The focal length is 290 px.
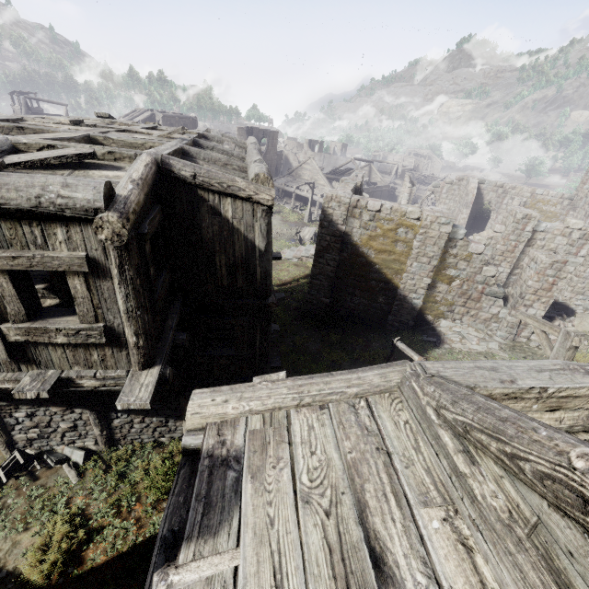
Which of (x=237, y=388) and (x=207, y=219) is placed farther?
(x=207, y=219)

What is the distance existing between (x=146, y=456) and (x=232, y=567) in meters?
8.50

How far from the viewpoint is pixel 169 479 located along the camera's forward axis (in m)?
8.07

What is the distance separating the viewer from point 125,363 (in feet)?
16.4

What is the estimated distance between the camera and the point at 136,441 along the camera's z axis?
9109mm

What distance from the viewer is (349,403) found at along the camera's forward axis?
3068 mm

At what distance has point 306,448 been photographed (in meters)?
2.64

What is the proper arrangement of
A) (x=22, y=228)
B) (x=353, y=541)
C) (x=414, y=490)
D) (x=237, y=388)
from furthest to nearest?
(x=22, y=228), (x=237, y=388), (x=414, y=490), (x=353, y=541)

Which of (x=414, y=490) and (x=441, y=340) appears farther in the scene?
(x=441, y=340)

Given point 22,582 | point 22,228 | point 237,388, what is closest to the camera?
point 237,388

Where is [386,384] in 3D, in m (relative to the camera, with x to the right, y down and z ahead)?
(0.98, 0.95, 3.12)

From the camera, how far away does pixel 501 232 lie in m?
17.5

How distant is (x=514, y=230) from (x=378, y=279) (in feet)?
29.0

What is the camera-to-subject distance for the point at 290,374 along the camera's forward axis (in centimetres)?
1329

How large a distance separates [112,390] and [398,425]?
26.0ft

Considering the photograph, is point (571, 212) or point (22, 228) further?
point (571, 212)

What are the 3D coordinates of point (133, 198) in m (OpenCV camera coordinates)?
(-2.37, -1.42, 4.34)

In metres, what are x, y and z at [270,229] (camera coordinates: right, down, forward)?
(-0.56, -1.48, 6.70)

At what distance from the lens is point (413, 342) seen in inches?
587

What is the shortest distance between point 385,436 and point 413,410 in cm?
38

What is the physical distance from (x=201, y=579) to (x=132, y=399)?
3.30m

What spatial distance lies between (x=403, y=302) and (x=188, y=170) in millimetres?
12854

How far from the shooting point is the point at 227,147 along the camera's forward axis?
1065cm
